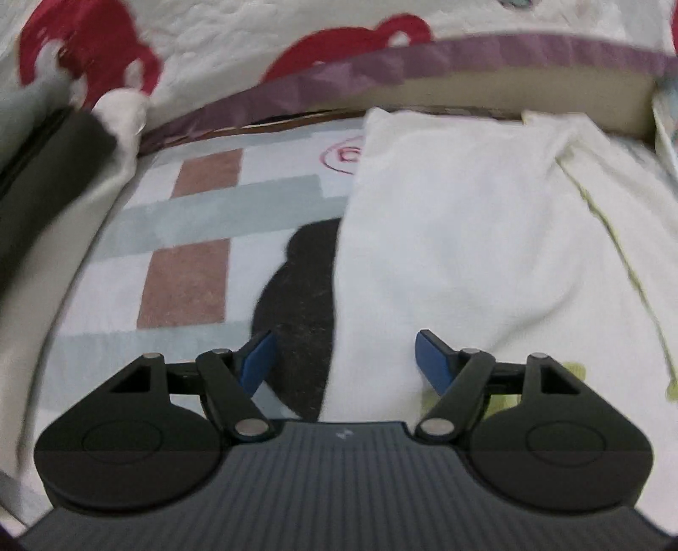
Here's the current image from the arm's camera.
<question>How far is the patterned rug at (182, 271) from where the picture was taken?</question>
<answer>212 mm.</answer>
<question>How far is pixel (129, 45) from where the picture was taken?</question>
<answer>206 mm.</answer>
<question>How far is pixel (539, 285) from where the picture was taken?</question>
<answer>195 mm.</answer>
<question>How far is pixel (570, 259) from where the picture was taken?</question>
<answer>211 mm.</answer>
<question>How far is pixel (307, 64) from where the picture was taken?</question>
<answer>262 mm.</answer>
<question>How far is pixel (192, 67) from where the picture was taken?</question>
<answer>246 mm.</answer>
